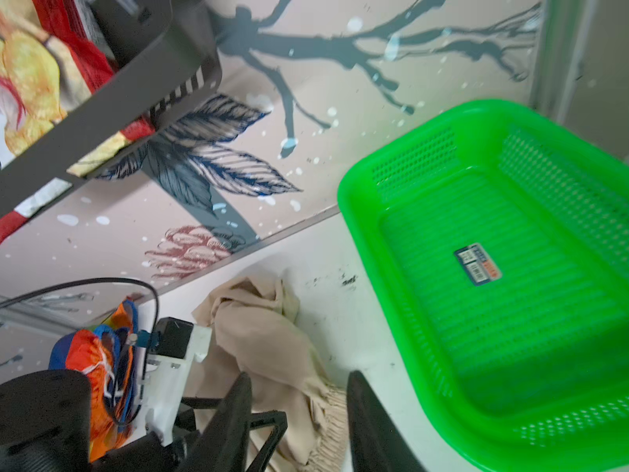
Euclidean distance the surface at (537, 388) to the surface at (298, 89): 453 mm
measured distance the surface at (416, 167) to the surface at (602, 113): 248 mm
farther one between the surface at (8, 254) and the surface at (455, 428): the surface at (8, 254)
the surface at (537, 388) observed depth: 286 mm
estimated depth of the surface at (298, 89): 405 mm
more distant: the surface at (602, 113) or the surface at (597, 270): the surface at (602, 113)
Distance (the surface at (455, 428), the surface at (597, 270)): 244 mm
the surface at (416, 167) camera depth: 440 mm
